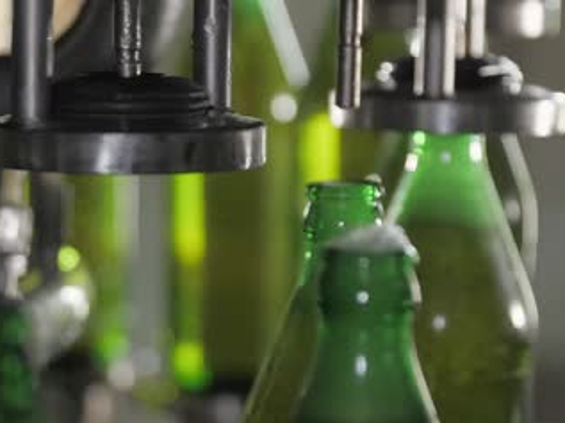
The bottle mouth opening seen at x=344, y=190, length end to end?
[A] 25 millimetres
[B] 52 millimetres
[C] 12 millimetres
A
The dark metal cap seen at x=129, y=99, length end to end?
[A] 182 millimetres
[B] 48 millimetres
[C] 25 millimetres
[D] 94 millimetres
B
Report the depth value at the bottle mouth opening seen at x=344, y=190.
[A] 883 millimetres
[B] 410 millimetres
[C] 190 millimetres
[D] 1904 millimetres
A
